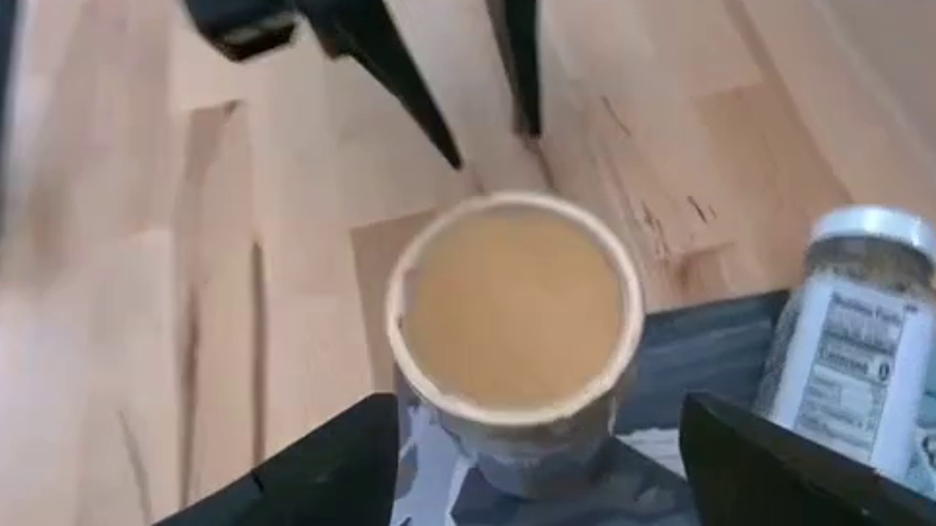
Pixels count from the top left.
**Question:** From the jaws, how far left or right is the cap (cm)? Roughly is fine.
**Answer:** The off-center distance of the cap from the gripper centerline is 12 cm right.

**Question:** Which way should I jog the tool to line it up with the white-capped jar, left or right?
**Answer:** The lateral correction needed for the white-capped jar is to the right.

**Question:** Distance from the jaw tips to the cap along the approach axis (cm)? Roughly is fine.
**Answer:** Along the gripper's pointing direction, the cap lies ahead of the fingertips by 13 cm.

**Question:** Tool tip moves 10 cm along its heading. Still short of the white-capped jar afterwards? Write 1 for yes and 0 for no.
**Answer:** 0

